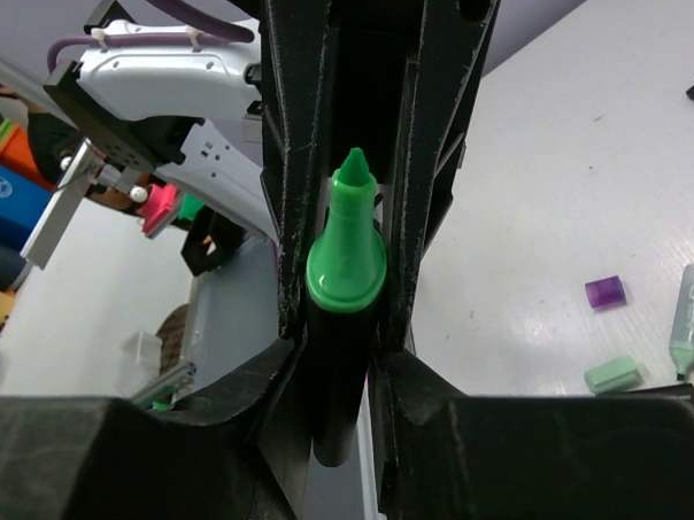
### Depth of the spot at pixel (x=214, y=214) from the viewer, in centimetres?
106.2 cm

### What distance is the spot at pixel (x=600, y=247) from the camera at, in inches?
18.1 in

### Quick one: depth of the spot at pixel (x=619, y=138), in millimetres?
502 mm

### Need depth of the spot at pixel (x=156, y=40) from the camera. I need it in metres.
0.321 m

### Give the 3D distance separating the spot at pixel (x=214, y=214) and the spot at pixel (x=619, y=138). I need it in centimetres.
83.6 cm

